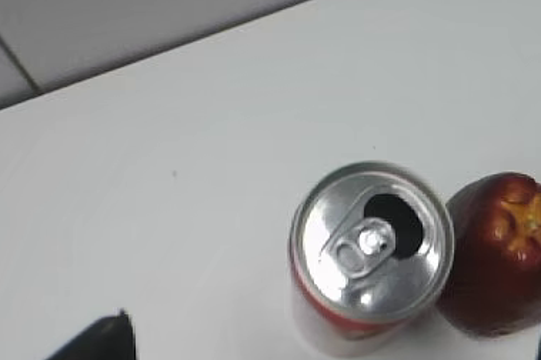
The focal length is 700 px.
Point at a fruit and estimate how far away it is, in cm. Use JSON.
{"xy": [513, 272], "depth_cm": 28.7}
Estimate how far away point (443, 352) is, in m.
0.353
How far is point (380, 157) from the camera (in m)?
0.385
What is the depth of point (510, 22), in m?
0.416
